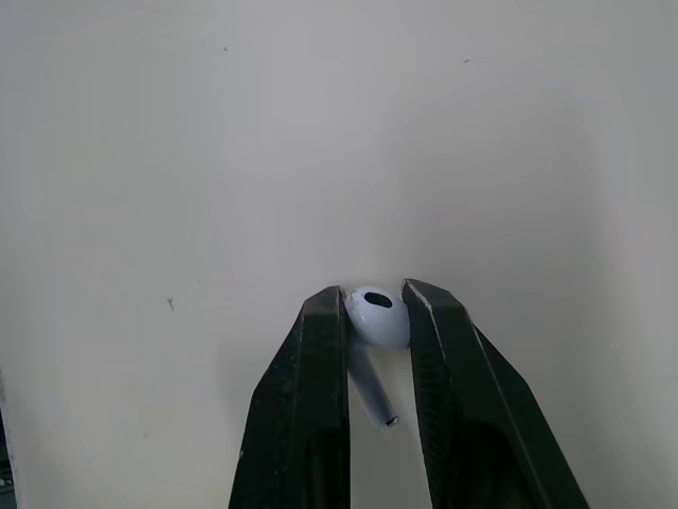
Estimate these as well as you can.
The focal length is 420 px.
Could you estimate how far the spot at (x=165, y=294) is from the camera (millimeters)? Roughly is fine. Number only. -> 105
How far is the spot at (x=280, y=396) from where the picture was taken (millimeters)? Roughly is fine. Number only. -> 66
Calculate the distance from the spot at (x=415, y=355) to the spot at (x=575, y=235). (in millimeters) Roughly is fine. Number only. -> 49
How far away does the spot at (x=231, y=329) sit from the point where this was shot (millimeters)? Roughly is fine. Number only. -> 103
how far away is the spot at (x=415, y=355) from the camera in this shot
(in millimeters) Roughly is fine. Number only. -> 85
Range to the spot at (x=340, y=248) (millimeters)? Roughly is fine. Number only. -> 101
